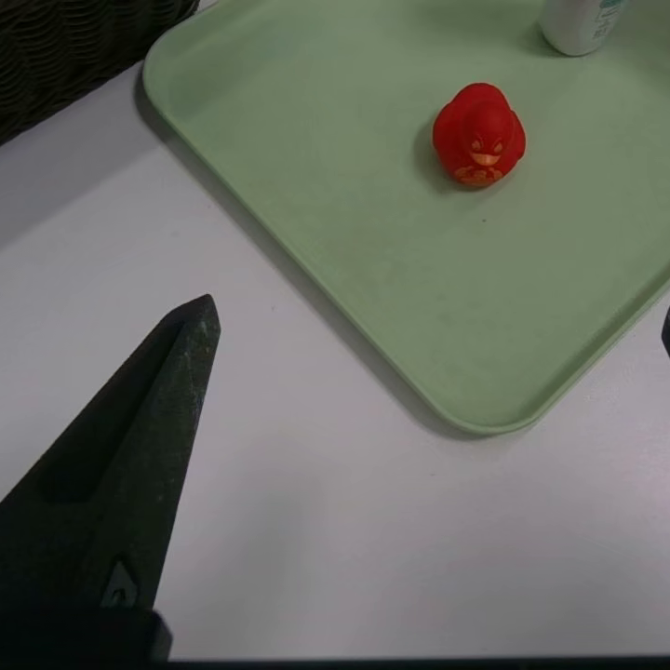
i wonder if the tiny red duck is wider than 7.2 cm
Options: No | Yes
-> No
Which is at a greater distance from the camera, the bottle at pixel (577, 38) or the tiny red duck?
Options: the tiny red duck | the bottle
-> the bottle
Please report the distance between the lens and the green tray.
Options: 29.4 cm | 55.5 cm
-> 29.4 cm
